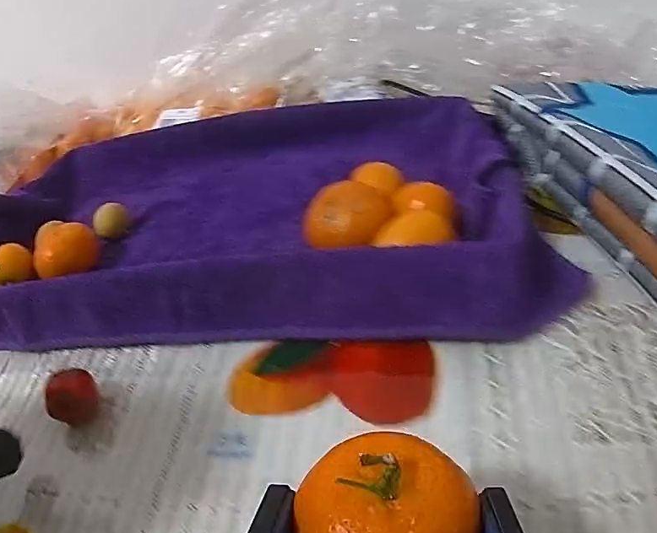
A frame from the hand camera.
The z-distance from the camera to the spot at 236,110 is 42.1 cm.
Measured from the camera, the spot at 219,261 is 21.4 cm away.
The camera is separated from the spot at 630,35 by 40.6 cm.
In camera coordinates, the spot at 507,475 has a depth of 15.0 cm.
